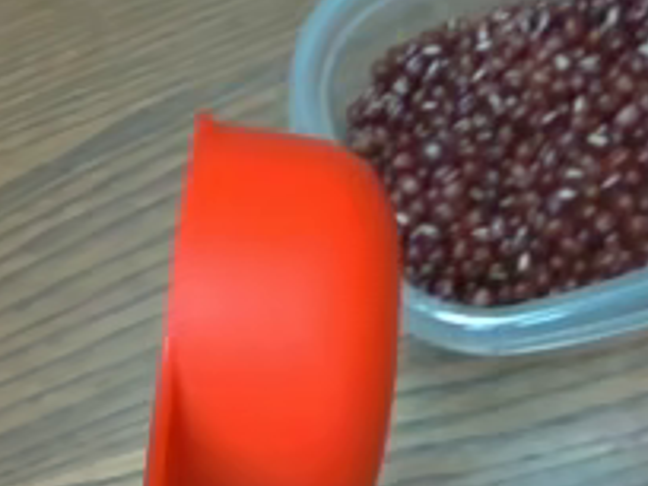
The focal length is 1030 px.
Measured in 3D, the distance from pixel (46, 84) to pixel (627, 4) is 204 mm.
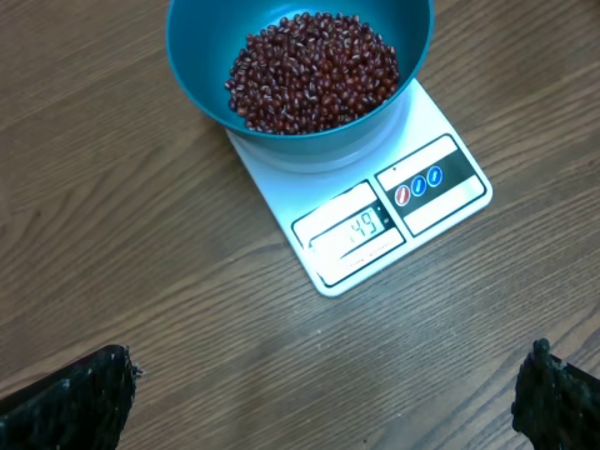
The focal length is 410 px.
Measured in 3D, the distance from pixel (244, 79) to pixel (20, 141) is 226 mm.
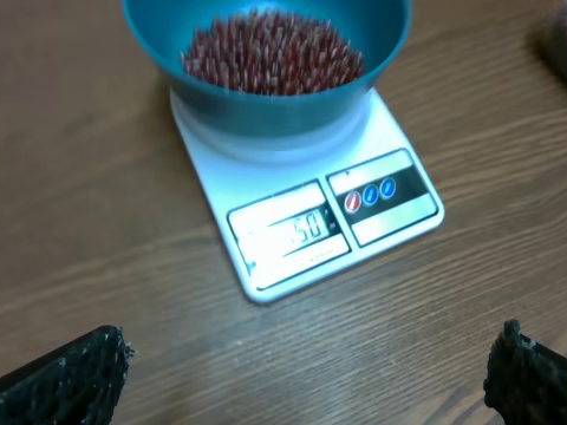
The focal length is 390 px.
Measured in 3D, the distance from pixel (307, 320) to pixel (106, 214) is 157 mm.
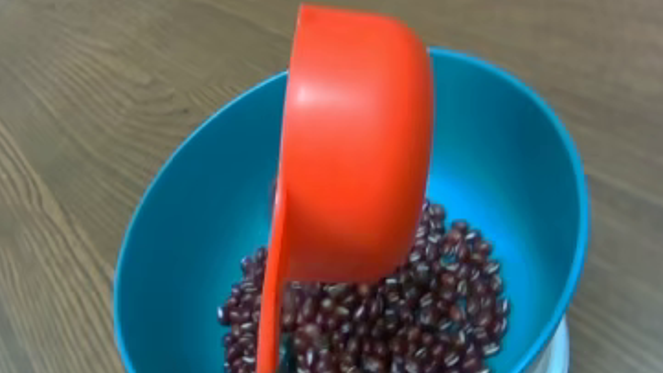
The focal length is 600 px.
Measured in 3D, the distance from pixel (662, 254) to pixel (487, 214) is 83 mm.
